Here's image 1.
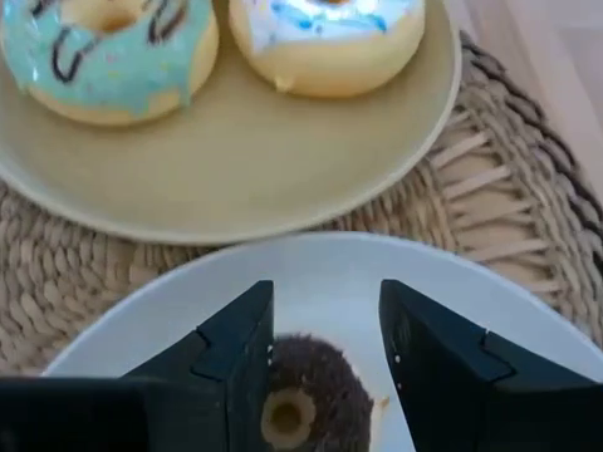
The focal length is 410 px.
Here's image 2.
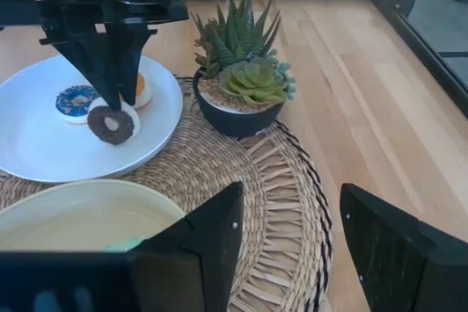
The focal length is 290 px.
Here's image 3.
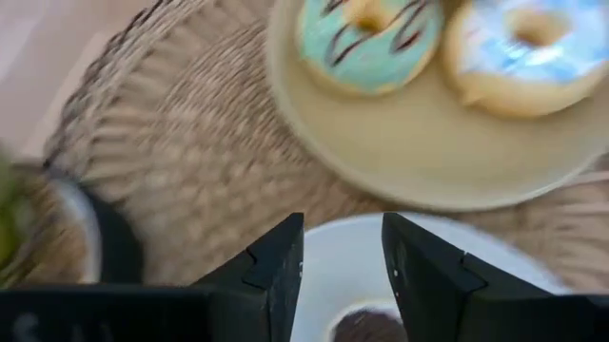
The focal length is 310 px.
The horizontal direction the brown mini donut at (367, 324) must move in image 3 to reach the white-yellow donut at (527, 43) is right.
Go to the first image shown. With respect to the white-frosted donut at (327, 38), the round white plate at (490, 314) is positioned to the right in the frame.
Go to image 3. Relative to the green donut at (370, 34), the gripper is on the left.
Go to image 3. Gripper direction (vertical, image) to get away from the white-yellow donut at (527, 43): down.
